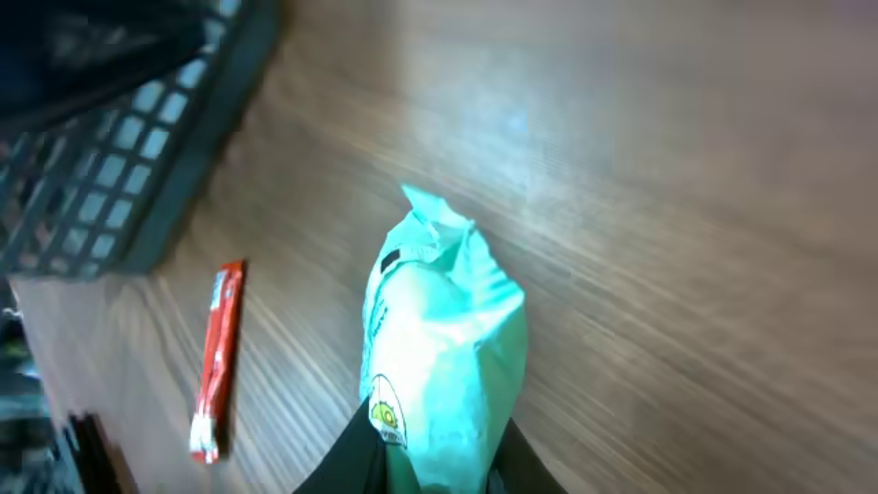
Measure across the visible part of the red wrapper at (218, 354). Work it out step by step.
Real size ≈ 14.8 cm
Endpoints: (201, 461), (233, 263)
Apparent size = √((233 − 201)² + (461 − 263)²) = 201 px
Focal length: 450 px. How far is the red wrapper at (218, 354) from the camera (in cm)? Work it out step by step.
Depth = focal length × real size / apparent size = 450 × 14.8 / 201 = 33.1 cm
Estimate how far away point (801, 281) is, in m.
0.173
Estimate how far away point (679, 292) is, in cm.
19.5
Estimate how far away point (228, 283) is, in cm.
35.7
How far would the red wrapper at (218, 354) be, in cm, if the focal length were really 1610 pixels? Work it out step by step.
Depth = focal length × real size / apparent size = 1610 × 14.8 / 201 = 118.5 cm
